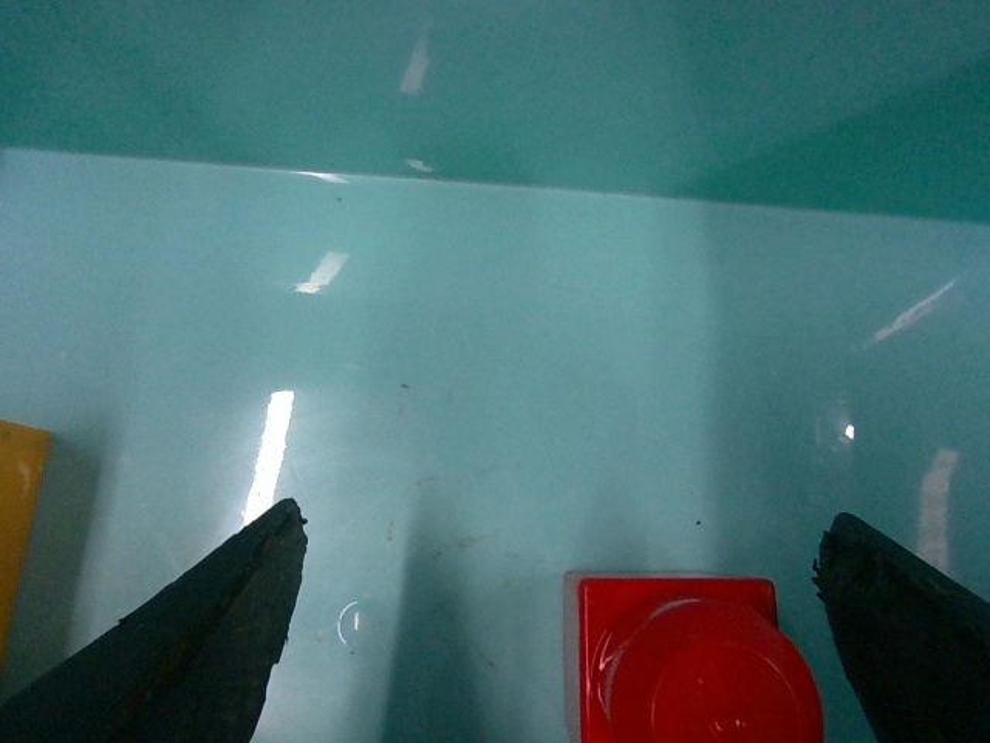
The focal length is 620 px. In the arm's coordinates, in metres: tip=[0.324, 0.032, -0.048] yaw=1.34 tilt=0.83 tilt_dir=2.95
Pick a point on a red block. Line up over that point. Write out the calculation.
Red block: pixel (689, 660)
Going straight down, the gripper lands at: (554, 536)
Error right in the picture ≈ 0.016 m
Error up in the picture ≈ -0.019 m
Picture right, in the arm's axes = (cos(yaw), sin(yaw)) = (cos(1.34), sin(1.34)) = (0.229, 0.973)
Picture up, in the arm's axes = (-sin(yaw), cos(yaw)) = (-0.973, 0.229)
Move = error right × picture right + error up × picture up = 0.016 × (0.229, 0.973) + (-0.019) × (-0.973, 0.229) = (0.022, 0.011) m
Goal = tip + move = (0.324, 0.032) + (0.022, 0.011) = (0.346, 0.043) m
Length of the move = √(0.022² + 0.011²) = 0.025 m
Lined up before the move (within 0.02 m)? 0.025 ≥ 0.02, so no
